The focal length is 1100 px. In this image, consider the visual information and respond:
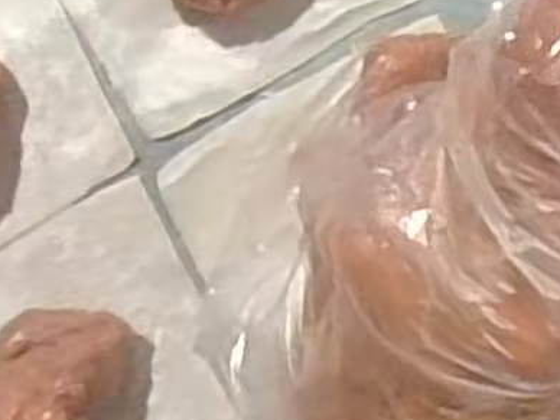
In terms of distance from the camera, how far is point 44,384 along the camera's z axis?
0.851 ft

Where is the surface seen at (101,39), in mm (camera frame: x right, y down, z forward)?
(-44, -43, 274)

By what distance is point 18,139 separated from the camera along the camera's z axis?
0.280 m

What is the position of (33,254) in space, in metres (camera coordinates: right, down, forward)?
(-0.062, 0.011, 0.280)

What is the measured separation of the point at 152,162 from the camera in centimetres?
27.5

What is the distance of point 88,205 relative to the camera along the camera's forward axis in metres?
0.278

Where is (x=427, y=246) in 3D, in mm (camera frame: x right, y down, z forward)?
(23, 6, 171)

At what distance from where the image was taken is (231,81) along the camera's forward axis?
0.890 feet

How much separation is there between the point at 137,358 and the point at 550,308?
135 millimetres

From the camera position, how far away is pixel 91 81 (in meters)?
0.275

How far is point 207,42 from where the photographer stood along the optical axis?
27.3cm

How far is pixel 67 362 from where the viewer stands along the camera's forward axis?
0.261 m

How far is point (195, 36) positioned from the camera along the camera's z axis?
0.897 ft
